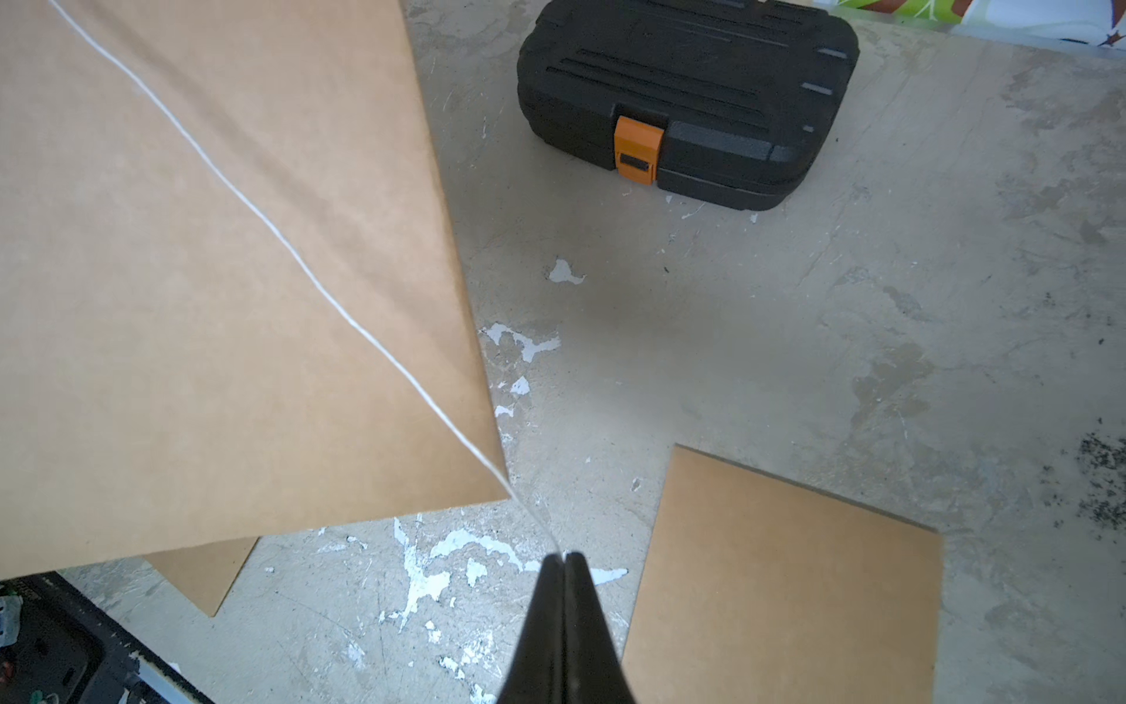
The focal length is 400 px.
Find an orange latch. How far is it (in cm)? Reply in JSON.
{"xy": [635, 135], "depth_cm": 30.6}
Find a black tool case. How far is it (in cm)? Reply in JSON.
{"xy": [733, 74], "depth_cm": 29.7}
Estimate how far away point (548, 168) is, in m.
0.375
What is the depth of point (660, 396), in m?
0.303
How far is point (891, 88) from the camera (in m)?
0.356
